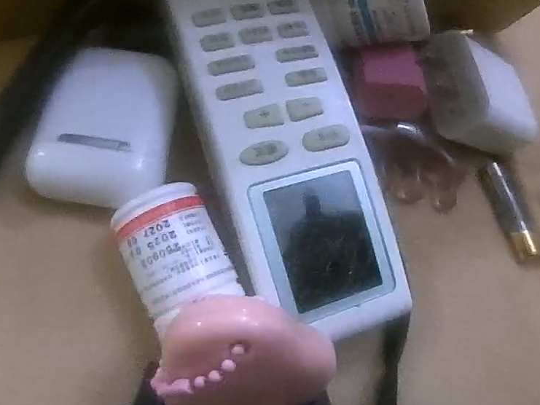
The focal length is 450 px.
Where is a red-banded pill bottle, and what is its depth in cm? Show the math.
Position in the image: (174, 253)
Opposite edges: (131, 277), (218, 235)
Size in pixels = sqrt((218 - 131)^2 + (277 - 235)^2) = 97 px
Physical size: about 2.6 cm
Distance = focal length * physical size / size in pixels = 450 * 2.6 / 97 = 12.1 cm
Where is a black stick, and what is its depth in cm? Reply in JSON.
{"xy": [17, 103], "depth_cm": 12.4}
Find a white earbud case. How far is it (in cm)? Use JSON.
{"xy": [101, 125], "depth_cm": 12.5}
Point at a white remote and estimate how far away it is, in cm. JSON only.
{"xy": [283, 140], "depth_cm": 12.2}
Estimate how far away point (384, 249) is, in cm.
12.6
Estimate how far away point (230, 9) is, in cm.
12.2
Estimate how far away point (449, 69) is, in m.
0.143
